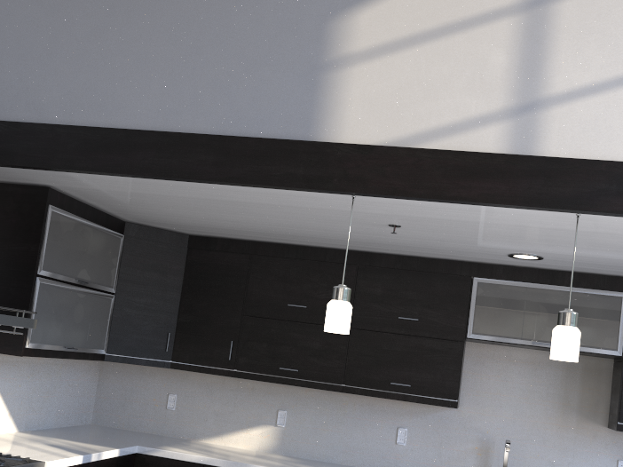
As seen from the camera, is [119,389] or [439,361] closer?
[439,361]

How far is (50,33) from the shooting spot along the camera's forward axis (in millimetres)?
3493

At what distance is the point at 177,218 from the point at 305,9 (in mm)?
1889

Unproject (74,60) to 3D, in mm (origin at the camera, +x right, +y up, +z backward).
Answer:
(-1024, 742, -3443)

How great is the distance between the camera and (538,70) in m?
3.01

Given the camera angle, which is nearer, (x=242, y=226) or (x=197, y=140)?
(x=197, y=140)

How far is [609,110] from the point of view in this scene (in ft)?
9.60

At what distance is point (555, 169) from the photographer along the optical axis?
2.90 meters

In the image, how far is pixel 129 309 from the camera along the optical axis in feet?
16.6

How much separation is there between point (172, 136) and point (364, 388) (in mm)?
2321

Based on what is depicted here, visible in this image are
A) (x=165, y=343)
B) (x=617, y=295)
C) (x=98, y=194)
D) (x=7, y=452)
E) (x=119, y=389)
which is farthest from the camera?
(x=119, y=389)

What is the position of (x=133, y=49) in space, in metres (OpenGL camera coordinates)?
(-0.76, 0.78, -3.39)

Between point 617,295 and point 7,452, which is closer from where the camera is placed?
point 7,452

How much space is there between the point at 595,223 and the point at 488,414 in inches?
79.8

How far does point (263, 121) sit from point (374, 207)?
0.75 metres

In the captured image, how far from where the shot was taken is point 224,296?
5197 millimetres

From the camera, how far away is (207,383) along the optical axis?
5456 mm

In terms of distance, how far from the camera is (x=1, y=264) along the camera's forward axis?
4.18m

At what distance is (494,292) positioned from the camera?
483 centimetres

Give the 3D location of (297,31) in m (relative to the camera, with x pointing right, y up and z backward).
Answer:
(-0.06, 0.82, -3.25)

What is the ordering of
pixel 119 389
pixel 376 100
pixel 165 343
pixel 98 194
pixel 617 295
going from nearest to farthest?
pixel 376 100 → pixel 98 194 → pixel 617 295 → pixel 165 343 → pixel 119 389

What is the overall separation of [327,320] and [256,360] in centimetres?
210

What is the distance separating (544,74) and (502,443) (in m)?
2.79
